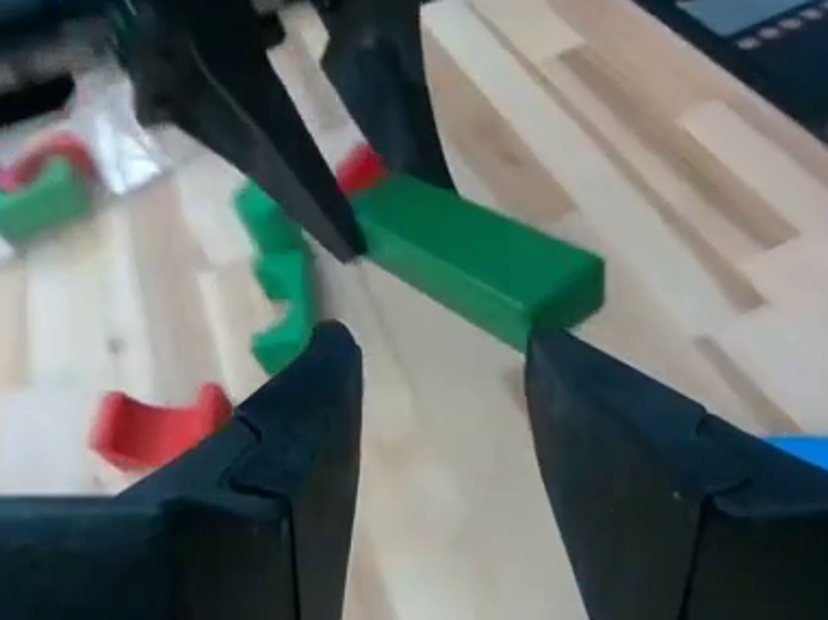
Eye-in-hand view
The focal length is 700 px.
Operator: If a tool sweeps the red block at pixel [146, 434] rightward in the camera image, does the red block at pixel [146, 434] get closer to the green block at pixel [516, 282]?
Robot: yes
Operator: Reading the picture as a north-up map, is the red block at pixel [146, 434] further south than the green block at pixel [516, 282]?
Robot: yes
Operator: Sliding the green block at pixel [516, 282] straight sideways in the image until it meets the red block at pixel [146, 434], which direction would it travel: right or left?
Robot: left
